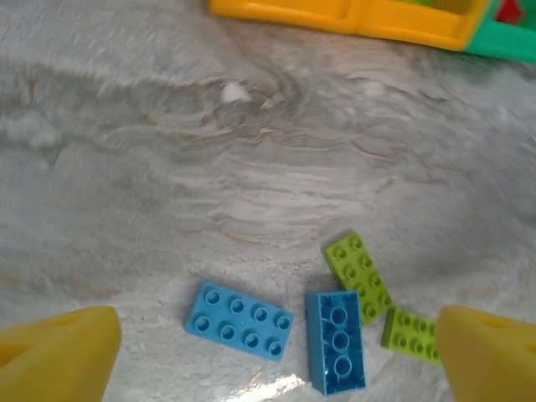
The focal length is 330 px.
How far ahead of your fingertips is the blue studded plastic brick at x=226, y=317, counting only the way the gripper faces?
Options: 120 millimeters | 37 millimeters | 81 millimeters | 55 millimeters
81 millimeters
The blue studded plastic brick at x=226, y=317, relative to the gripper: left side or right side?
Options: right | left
left
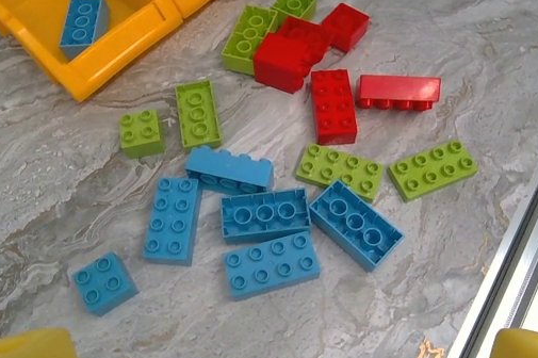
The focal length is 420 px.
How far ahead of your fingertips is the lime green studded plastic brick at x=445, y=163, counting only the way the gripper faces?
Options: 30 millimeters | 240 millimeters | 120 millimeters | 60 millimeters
240 millimeters
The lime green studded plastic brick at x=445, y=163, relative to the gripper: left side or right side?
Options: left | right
right
